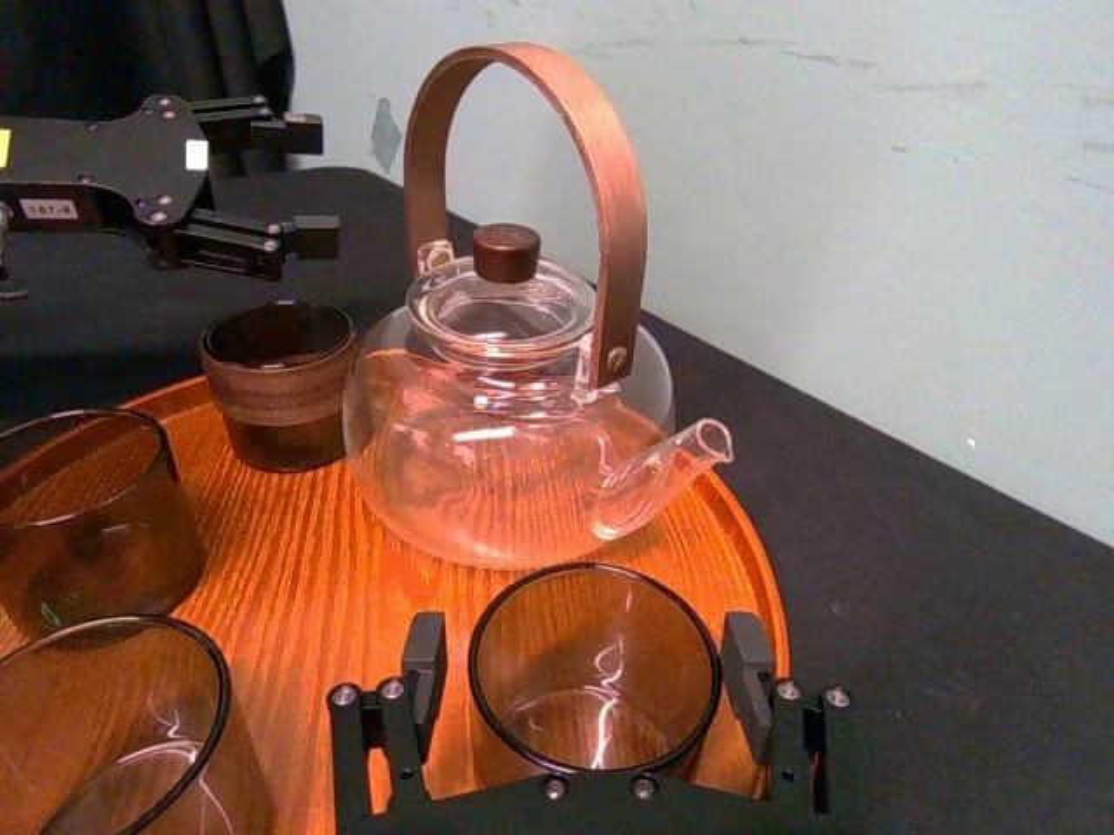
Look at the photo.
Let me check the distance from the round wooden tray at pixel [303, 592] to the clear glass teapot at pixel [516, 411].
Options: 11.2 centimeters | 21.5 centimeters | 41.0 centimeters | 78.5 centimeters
11.2 centimeters
